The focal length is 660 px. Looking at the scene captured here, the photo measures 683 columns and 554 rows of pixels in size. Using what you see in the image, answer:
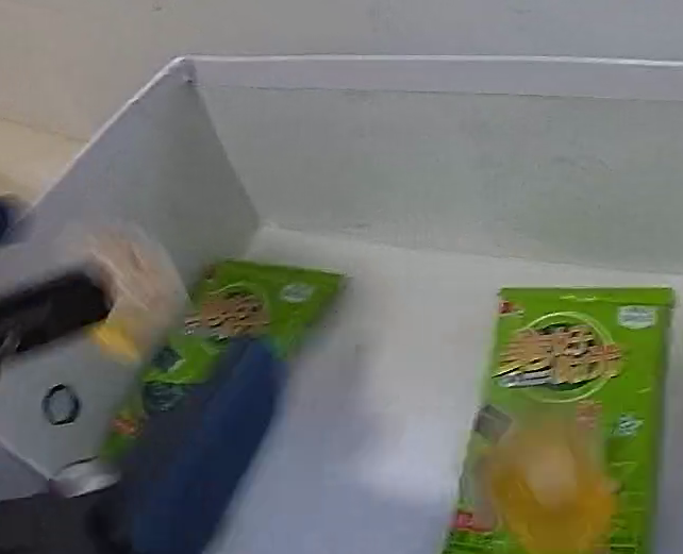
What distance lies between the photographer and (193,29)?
1.805ft

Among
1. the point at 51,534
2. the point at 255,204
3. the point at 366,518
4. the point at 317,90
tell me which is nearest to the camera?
the point at 51,534

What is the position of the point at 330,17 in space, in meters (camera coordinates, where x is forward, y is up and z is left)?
(0.457, 0.188, 0.014)

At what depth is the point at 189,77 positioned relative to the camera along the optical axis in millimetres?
324

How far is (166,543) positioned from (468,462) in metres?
0.173

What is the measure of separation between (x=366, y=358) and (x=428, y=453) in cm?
5.9

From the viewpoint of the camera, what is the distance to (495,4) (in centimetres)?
37.6

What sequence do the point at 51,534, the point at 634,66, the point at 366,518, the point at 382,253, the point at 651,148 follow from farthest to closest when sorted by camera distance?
the point at 382,253, the point at 366,518, the point at 651,148, the point at 634,66, the point at 51,534

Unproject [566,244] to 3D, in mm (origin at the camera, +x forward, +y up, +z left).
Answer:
(292, 14, -104)

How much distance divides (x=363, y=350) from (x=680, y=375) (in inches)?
5.67

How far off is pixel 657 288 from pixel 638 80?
97 millimetres

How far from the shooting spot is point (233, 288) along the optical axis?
13.57 inches

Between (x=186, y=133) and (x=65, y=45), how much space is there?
48.3cm

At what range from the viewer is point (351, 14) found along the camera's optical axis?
1.457 ft

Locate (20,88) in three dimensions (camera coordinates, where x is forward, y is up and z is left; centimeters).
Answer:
(85.9, 24.4, 48.8)

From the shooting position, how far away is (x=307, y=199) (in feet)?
1.173

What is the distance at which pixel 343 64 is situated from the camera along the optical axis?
0.906ft

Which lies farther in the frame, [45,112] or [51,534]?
[45,112]

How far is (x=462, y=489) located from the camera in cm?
23.3

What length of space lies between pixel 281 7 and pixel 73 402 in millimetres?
332

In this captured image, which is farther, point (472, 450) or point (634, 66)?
point (472, 450)

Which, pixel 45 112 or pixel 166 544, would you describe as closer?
pixel 166 544

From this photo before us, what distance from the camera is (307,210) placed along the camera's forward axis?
36.5 cm
